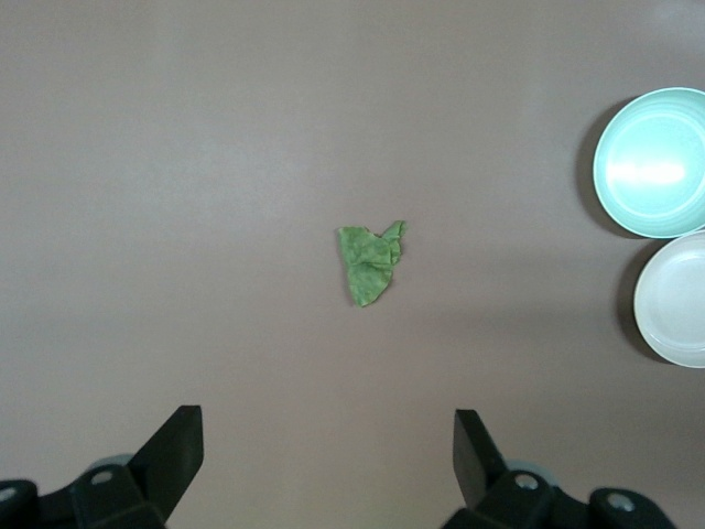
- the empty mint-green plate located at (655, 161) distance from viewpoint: 0.59 m.
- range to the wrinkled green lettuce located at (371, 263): 0.62 m.
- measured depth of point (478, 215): 0.62 m.
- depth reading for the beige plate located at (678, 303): 0.62 m.
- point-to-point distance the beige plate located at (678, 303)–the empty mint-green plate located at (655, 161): 0.21 m.
